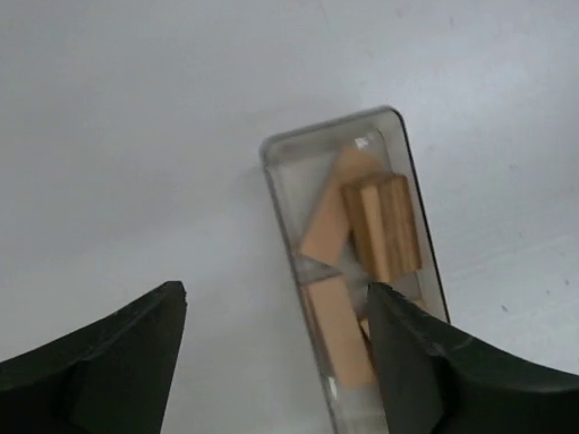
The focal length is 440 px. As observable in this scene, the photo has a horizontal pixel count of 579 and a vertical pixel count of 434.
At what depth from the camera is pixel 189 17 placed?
0.996 ft

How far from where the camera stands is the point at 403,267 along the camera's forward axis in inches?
10.20

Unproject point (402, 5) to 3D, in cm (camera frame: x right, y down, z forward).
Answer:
(7.3, -13.7, 29.3)

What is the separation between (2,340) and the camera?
1.061 feet

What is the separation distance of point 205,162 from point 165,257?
0.072 m

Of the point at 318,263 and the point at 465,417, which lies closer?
the point at 465,417

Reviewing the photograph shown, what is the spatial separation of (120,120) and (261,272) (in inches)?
5.63

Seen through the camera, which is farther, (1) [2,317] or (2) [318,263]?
(1) [2,317]

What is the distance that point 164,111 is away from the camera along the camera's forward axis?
0.307 metres

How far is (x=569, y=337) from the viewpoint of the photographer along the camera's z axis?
292mm

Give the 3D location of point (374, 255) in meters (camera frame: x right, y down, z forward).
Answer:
(0.049, 0.022, 0.256)

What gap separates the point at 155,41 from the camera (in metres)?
0.306

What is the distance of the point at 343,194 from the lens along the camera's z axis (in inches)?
10.80

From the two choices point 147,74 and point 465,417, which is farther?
point 147,74

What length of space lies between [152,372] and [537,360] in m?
0.278

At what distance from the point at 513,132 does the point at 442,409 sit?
0.860 ft

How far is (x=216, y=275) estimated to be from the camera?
1.011ft
